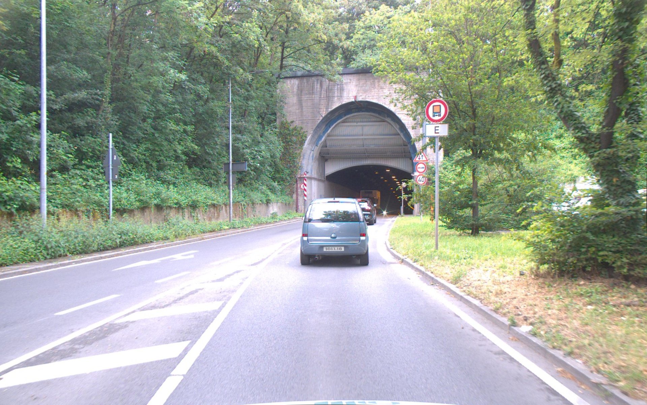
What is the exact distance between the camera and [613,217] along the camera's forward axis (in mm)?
7763

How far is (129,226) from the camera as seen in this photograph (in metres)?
17.9

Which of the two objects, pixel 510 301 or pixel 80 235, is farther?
pixel 80 235

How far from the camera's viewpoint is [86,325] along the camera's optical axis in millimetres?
6937

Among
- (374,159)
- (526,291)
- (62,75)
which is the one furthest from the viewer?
(374,159)

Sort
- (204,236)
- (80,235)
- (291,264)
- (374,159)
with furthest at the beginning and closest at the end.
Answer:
(374,159)
(204,236)
(80,235)
(291,264)

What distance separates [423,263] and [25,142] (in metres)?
12.6

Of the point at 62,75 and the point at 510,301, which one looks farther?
the point at 62,75

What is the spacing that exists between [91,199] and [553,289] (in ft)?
51.4

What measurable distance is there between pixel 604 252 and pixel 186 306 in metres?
6.13

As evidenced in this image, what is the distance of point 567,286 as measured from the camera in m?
7.97

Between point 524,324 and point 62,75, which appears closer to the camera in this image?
point 524,324

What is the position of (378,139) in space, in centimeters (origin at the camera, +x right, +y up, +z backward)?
(510, 575, -5546)

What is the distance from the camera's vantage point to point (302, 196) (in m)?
51.6

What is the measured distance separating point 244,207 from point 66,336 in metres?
28.8

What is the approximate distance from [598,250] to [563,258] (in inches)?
23.1

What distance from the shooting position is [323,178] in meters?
58.9

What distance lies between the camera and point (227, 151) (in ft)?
121

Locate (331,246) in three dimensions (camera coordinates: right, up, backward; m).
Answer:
(0.07, -1.03, -12.33)

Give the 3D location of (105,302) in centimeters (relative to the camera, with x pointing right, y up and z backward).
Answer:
(-351, -155, -856)

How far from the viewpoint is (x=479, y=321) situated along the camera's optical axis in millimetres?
7053

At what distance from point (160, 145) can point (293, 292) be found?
17.5 m

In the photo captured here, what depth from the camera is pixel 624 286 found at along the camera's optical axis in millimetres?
7571
